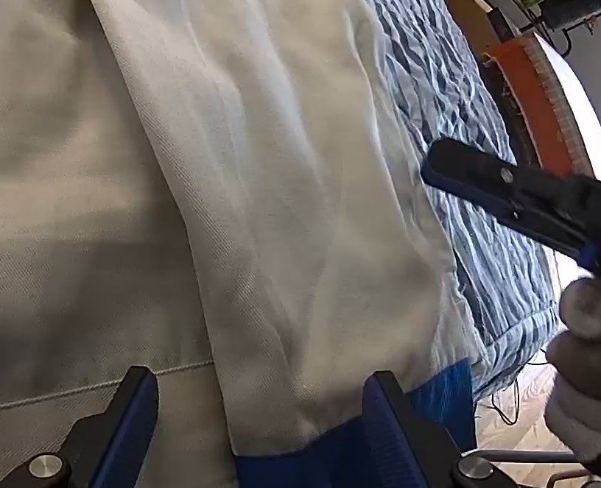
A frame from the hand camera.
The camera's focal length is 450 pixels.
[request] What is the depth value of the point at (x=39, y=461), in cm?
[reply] Roughly 6.8cm.
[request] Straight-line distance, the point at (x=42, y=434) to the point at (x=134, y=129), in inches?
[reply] Roughly 4.0in.
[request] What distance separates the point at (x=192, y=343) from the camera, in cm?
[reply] Roughly 13.9cm.
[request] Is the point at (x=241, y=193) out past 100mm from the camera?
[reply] Yes.
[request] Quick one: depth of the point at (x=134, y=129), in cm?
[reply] Roughly 14.3cm.
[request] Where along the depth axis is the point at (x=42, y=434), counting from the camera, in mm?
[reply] Roughly 96mm.
